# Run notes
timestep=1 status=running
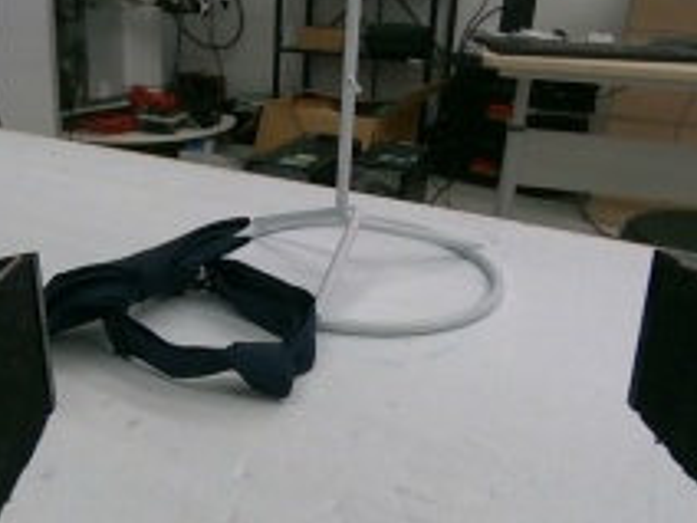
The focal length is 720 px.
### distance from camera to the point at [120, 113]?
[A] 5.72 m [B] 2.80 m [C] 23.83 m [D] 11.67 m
B

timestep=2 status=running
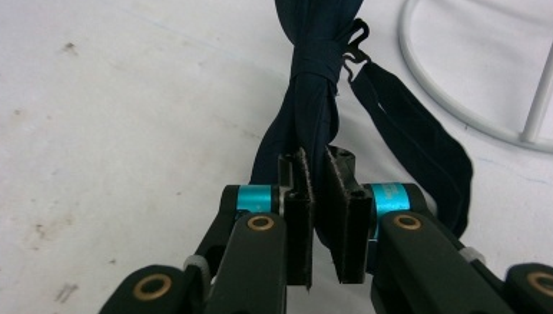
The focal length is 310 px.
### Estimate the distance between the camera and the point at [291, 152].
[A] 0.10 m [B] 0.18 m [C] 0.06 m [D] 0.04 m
A

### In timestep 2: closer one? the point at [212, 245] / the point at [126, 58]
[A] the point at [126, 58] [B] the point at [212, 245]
B

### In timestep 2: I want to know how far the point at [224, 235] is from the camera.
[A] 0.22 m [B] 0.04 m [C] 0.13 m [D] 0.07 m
D

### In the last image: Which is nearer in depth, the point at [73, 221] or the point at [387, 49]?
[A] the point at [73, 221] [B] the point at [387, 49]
A

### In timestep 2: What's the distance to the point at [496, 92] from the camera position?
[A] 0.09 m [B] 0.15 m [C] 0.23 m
B

